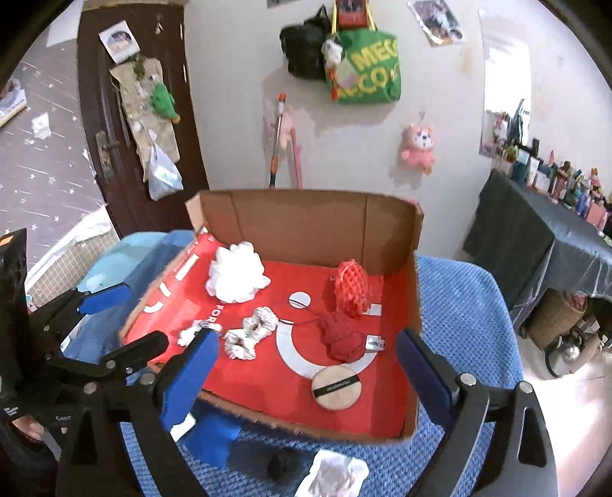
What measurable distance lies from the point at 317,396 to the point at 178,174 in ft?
4.310

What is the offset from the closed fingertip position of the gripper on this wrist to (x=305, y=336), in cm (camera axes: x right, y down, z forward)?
(-0.2, 5.5, 16.6)

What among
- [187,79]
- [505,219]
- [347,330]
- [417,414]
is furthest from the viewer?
[187,79]

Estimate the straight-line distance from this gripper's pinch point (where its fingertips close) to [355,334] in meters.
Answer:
0.145

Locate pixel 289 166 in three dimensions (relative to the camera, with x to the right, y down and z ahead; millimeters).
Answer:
(-101, -574, 1279)

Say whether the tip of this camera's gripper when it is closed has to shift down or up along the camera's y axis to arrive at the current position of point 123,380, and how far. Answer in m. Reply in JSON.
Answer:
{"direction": "down", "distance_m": 0.033}

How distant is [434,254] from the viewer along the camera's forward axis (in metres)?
1.356

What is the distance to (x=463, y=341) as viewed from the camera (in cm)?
25.9

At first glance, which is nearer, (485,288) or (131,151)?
(485,288)

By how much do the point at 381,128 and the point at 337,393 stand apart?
1.178 metres

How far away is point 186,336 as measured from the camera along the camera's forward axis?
282 millimetres

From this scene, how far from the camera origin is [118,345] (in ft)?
0.914

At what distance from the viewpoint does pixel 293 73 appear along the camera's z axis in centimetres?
84.8

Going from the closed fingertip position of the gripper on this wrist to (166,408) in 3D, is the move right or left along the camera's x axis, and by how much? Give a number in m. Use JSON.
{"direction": "left", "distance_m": 0.047}

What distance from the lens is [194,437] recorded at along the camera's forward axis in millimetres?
187

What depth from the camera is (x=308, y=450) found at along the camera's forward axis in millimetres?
186

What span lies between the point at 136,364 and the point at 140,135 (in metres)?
1.342

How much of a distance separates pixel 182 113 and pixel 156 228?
77.5 cm

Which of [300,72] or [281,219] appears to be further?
[300,72]

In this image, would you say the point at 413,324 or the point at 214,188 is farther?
the point at 214,188

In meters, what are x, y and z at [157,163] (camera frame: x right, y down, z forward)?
(-0.808, -0.554, 0.998)

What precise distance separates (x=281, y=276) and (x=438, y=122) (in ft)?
3.608

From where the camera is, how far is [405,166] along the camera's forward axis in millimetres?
1079

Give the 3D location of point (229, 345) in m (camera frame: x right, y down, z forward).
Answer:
(-0.098, 0.101, 0.274)

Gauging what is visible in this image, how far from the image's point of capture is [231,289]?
31.7 cm

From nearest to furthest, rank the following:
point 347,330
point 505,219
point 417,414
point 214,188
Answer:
point 417,414 → point 347,330 → point 505,219 → point 214,188

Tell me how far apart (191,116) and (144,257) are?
4.232ft
